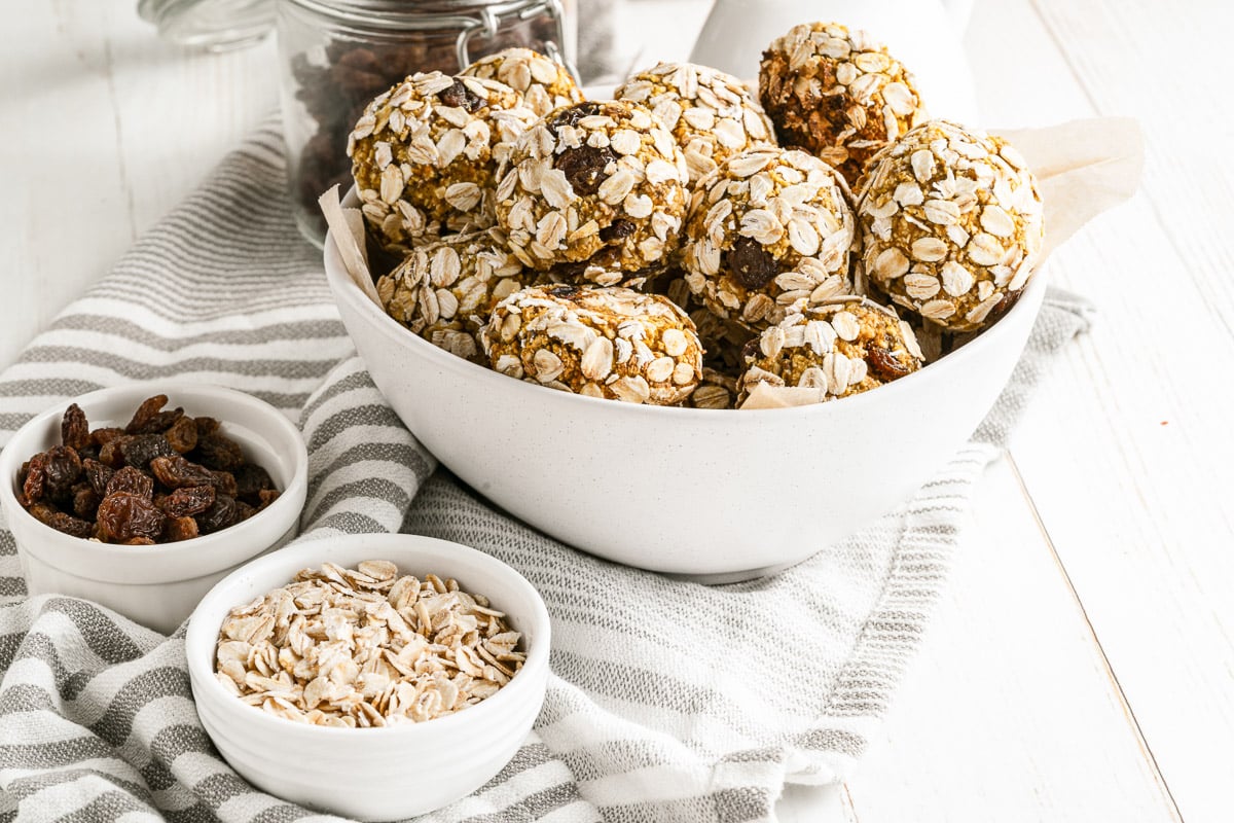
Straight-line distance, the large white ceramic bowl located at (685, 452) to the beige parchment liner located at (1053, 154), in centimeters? 12.3 centimeters.
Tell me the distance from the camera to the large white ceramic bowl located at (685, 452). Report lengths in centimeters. 44.9 centimeters.
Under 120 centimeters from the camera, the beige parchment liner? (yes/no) Yes.
